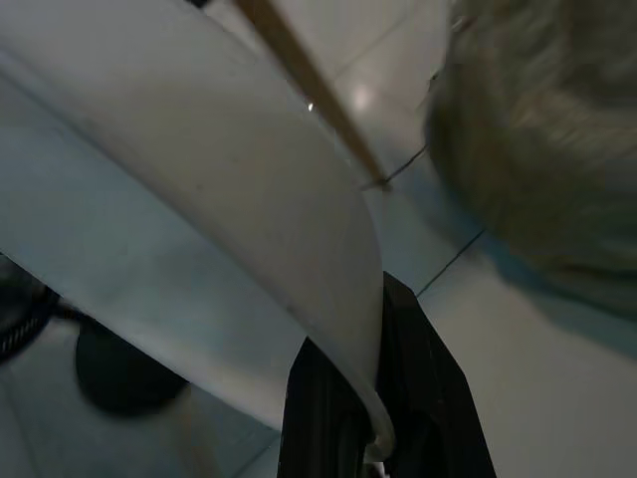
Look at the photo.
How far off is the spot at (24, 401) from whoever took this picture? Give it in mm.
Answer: I'd say 858 millimetres.
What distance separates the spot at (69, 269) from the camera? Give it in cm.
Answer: I'd say 18.3 centimetres.
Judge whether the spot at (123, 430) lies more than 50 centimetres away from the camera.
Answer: yep
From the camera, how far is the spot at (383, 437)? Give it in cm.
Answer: Around 6.7 centimetres.
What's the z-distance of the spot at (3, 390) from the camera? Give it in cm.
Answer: The camera is 87.3 centimetres from the spot at (3, 390).
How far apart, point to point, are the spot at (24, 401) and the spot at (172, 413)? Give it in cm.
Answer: 33.9 centimetres or so.
